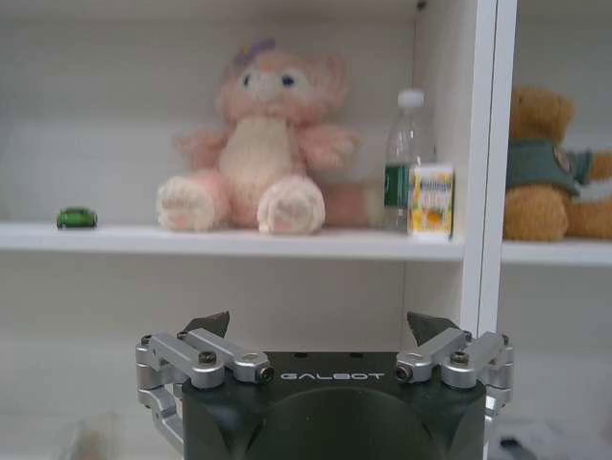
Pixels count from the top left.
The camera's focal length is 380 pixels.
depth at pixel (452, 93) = 41.9 cm.
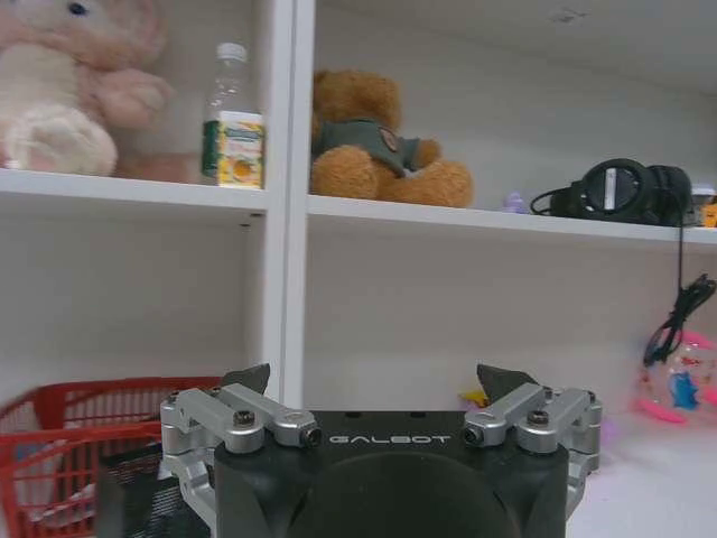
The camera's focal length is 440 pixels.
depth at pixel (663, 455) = 67.4 cm.
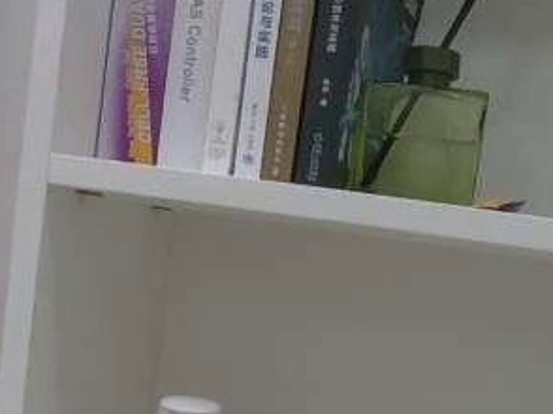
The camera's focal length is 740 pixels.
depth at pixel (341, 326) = 64.7 cm.
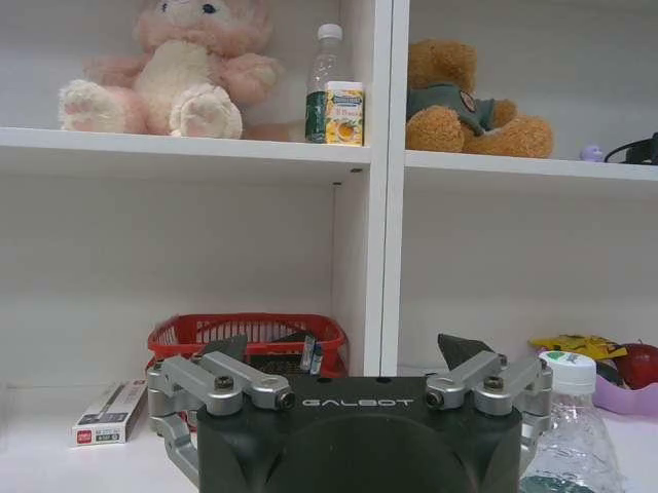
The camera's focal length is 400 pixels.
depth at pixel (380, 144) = 43.0 cm.
